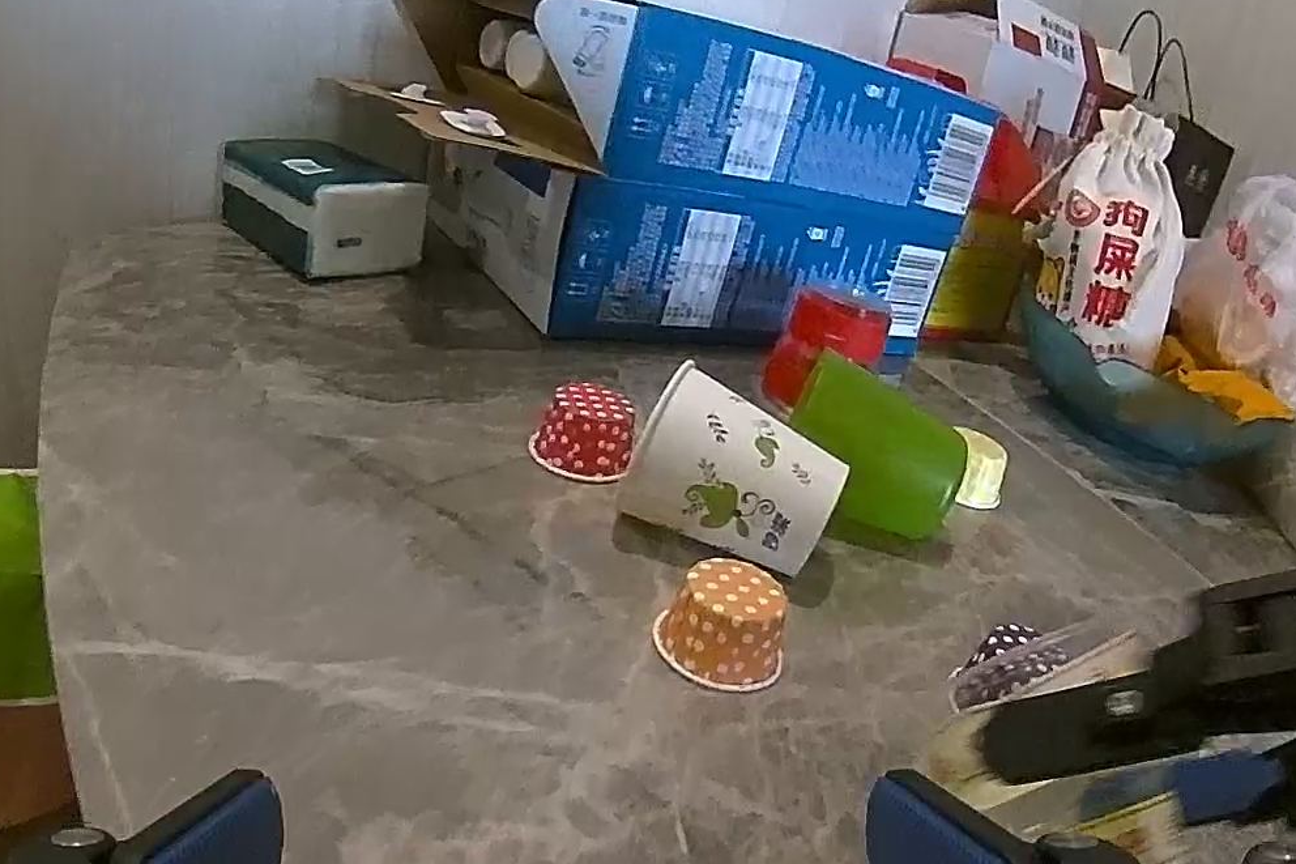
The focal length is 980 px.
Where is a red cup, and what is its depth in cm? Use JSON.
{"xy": [583, 437], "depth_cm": 43.5}
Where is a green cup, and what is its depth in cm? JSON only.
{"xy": [902, 460], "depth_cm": 42.4}
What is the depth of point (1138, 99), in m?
0.86
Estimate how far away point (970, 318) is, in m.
0.75
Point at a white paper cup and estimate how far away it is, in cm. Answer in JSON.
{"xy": [720, 472], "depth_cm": 37.8}
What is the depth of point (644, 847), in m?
0.27
